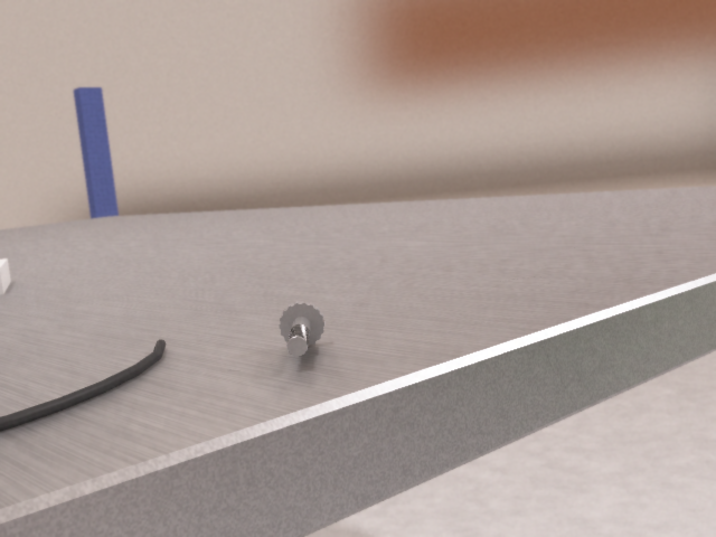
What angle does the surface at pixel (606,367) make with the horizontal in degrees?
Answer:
90
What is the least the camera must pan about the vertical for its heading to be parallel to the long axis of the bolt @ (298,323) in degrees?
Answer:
1
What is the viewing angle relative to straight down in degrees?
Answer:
83
